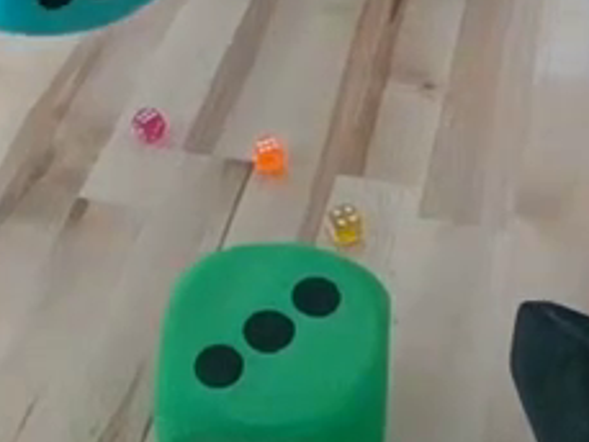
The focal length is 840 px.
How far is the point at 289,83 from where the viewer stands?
487 mm

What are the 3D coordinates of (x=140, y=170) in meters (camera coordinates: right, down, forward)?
(-0.086, -0.028, 0.450)

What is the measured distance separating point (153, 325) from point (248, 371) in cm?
11.7

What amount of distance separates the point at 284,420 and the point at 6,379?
16.4 cm

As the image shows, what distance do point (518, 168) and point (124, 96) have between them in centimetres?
22.3

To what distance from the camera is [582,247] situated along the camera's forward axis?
0.404 m

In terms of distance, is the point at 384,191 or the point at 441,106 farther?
the point at 441,106

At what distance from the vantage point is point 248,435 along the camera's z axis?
27.2 centimetres

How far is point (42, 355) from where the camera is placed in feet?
1.244

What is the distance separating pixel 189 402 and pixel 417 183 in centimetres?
20.0

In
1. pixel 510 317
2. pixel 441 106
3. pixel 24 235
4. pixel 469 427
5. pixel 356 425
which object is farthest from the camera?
pixel 441 106

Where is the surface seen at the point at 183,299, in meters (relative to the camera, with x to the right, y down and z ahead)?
(-0.041, 0.028, 0.302)

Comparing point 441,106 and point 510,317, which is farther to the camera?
point 441,106

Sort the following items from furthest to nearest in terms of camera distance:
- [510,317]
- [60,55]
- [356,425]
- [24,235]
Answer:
[60,55]
[24,235]
[510,317]
[356,425]

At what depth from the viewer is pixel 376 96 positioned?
0.476 m

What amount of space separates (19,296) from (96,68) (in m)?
0.172

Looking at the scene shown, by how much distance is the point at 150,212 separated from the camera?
43.1 centimetres

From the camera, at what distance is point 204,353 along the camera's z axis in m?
0.286

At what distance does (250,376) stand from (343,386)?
0.030m

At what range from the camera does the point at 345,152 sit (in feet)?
1.476

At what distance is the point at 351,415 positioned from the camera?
0.275 meters

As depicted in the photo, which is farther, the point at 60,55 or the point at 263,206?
the point at 60,55

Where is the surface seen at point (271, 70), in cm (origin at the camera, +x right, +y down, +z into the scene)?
(-1.5, -8.9, 49.5)
